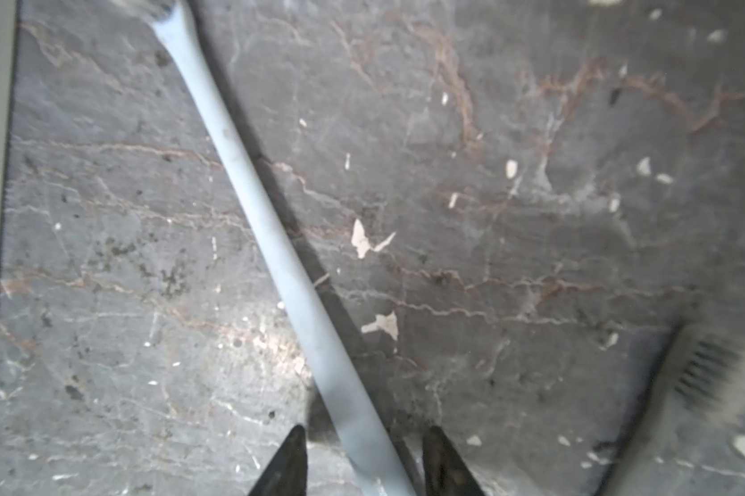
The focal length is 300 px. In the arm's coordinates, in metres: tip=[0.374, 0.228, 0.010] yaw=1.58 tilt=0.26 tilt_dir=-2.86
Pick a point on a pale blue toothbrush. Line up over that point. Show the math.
Pale blue toothbrush: at (282, 259)
Going straight down, the gripper lands at: (371, 439)
Gap right in the picture ≈ -0.025 m
Gap up in the picture ≈ 0.054 m
Picture right, in the arm's axes = (cos(yaw), sin(yaw)) = (cos(1.58), sin(1.58)) = (-0.009, 1.000)
Picture up, in the arm's axes = (-sin(yaw), cos(yaw)) = (-1.000, -0.009)
Move = gap right * picture right + gap up * picture up = -0.025 * (-0.009, 1.000) + 0.054 * (-1.000, -0.009) = (-0.054, -0.025) m
New position = tip + move = (0.374, 0.228) + (-0.054, -0.025) = (0.320, 0.203) m
Length of the move = sqrt((-0.054)^2 + (-0.025)^2) = 0.060 m
Lined up to begin with (within 0.02 m)? 0.060 >= 0.02, so no
